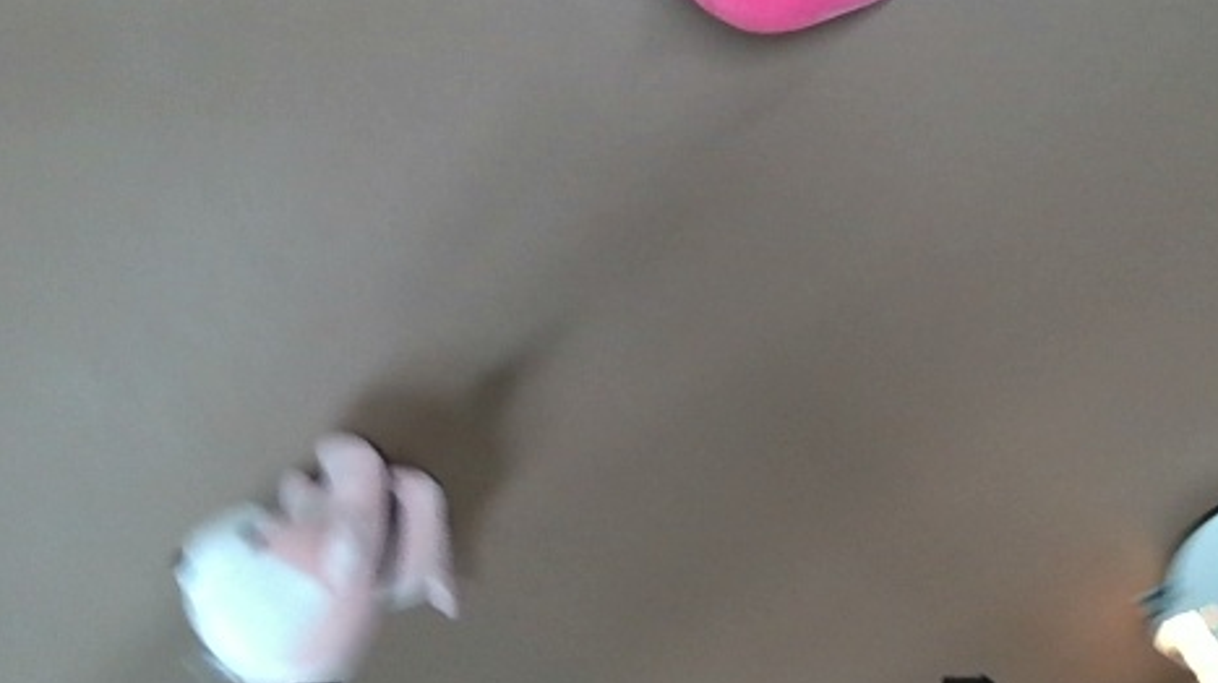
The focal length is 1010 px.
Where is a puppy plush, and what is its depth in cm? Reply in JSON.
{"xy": [290, 585], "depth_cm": 59.0}
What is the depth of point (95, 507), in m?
0.743
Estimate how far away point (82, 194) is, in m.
0.644
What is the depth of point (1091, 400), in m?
0.704
